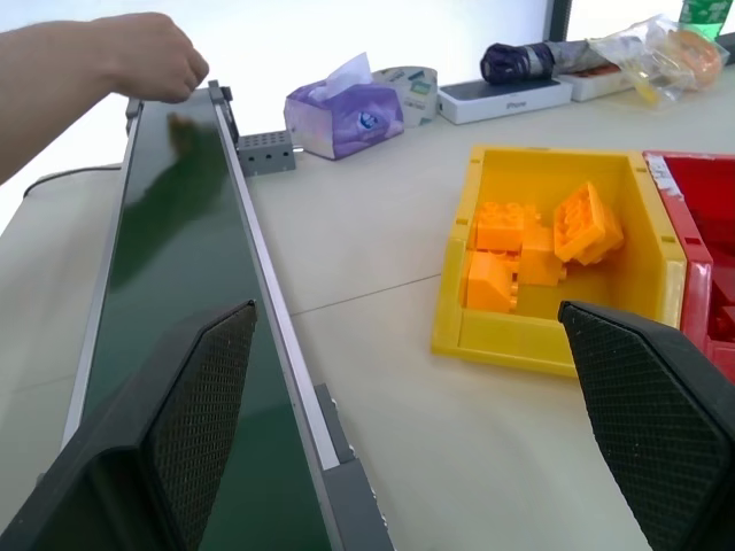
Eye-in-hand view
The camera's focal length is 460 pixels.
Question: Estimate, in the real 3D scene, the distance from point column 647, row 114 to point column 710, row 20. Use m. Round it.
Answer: about 0.22 metres

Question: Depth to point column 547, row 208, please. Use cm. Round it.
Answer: about 35 centimetres

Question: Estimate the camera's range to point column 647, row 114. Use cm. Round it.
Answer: about 58 centimetres

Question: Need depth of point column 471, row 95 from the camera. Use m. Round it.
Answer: about 0.61 metres

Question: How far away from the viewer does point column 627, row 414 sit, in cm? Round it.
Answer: about 8 centimetres

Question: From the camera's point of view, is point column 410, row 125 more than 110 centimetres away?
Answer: no

